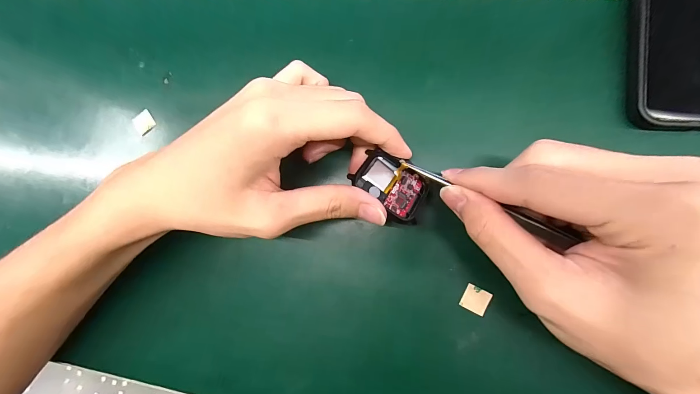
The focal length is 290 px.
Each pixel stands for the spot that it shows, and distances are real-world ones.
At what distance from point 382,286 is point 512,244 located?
89 mm

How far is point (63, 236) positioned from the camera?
0.533 ft

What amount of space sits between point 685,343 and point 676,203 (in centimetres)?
5.7

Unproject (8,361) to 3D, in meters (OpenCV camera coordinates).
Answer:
(-0.214, 0.103, 0.184)

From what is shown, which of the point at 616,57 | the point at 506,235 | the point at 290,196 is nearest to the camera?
the point at 506,235

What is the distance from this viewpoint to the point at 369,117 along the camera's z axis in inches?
6.13

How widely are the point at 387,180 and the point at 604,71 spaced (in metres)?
0.158

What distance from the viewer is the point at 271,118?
0.436 feet

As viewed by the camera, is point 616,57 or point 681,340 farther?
point 616,57

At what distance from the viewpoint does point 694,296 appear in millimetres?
106

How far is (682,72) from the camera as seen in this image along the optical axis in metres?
0.168

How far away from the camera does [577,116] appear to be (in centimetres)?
19.9

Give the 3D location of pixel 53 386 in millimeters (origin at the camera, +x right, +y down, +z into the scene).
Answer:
(-1068, 682, 1058)

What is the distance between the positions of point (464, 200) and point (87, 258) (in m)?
0.211

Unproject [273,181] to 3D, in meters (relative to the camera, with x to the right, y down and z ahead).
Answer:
(-0.042, -0.008, 0.160)

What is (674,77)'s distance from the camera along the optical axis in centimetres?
16.8

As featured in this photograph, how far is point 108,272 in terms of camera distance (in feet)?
0.602

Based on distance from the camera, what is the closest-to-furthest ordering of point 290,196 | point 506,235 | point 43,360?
point 506,235 < point 290,196 < point 43,360

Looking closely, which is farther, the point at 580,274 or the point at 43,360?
the point at 43,360

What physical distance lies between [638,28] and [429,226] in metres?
0.169

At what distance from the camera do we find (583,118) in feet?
0.644

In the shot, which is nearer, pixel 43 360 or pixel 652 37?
pixel 652 37

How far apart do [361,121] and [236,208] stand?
0.259 ft
